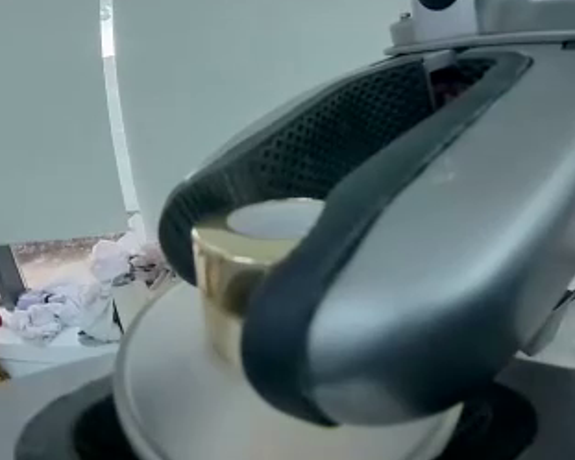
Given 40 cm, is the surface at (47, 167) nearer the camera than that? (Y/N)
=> N
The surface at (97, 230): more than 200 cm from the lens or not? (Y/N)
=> N
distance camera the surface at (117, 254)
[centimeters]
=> 91.3
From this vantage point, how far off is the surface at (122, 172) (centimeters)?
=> 89.8
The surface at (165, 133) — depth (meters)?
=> 0.882
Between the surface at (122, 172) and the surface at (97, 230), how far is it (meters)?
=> 0.254
